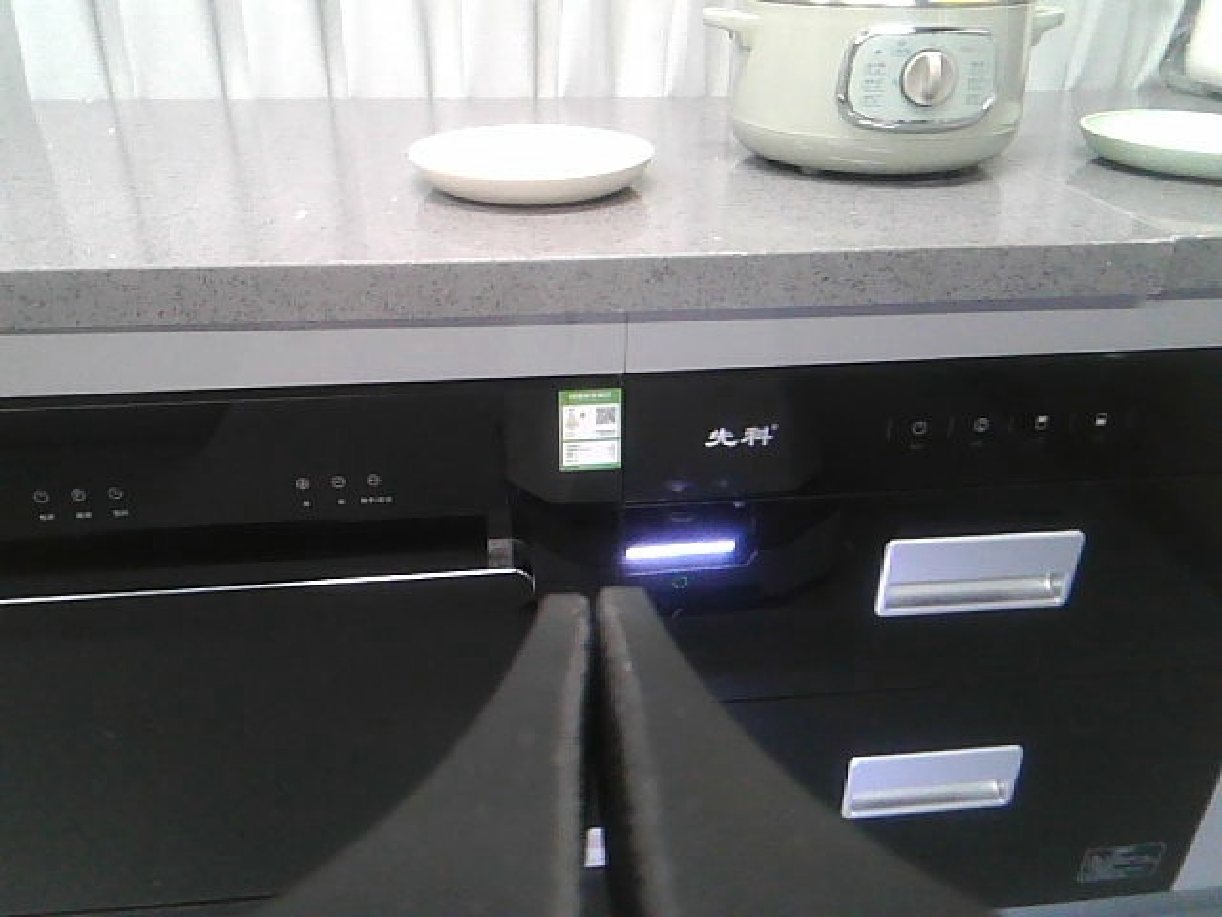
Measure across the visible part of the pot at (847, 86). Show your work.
Physical span ≈ 22.5 cm
Endpoints: (736, 86), (1024, 86)
Apparent span = 1024 − 736 = 288 px
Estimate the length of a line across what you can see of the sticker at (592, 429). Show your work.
Physical span ≈ 4.2 cm
Endpoints: (560, 429), (619, 429)
Apparent span = 619 − 560 = 59 px
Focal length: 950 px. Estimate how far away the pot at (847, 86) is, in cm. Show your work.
Depth = focal length × physical span / apparent span = 950 × 22.5 / 288 = 74.2 cm
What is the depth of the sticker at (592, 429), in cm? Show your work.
Depth = focal length × physical span / apparent span = 950 × 4.2 / 59 = 67.6 cm
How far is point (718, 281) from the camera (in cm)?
62.1
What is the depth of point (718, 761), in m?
0.079
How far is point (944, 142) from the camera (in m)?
0.736
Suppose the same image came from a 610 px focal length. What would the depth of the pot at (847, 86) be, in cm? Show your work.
Depth = focal length × physical span / apparent span = 610 × 22.5 / 288 = 47.7 cm
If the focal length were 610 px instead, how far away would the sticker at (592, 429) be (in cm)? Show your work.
Depth = focal length × physical span / apparent span = 610 × 4.2 / 59 = 43.4 cm
